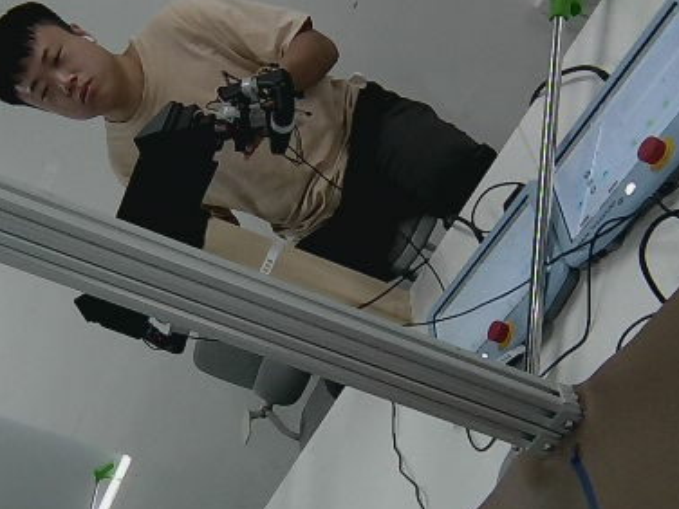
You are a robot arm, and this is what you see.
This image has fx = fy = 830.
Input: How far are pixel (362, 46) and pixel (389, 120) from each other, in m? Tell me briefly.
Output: Straight-line distance, pixel (362, 46) to pixel (389, 120): 0.90 m.
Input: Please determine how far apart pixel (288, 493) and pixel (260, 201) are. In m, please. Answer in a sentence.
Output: The estimated distance from pixel (260, 201) to pixel (288, 493) is 0.63 m.
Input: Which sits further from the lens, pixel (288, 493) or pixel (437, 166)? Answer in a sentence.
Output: Of pixel (437, 166) and pixel (288, 493), the more distant from the viewpoint is pixel (288, 493).
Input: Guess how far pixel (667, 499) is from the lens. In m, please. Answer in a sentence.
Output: The distance between the camera and pixel (667, 499) comes out to 0.62 m.
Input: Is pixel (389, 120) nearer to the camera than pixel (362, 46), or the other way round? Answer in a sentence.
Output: Of the two, pixel (362, 46) and pixel (389, 120), the one nearest the camera is pixel (389, 120).
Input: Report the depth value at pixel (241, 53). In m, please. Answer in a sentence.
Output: Looking through the camera, pixel (241, 53) is about 1.70 m away.
